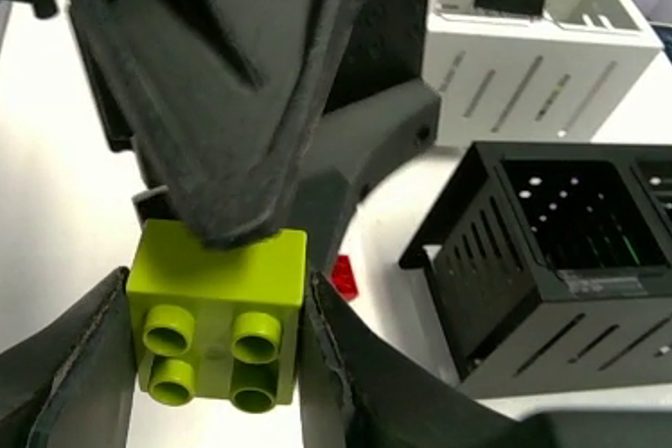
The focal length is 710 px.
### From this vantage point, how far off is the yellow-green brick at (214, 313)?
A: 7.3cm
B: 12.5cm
B

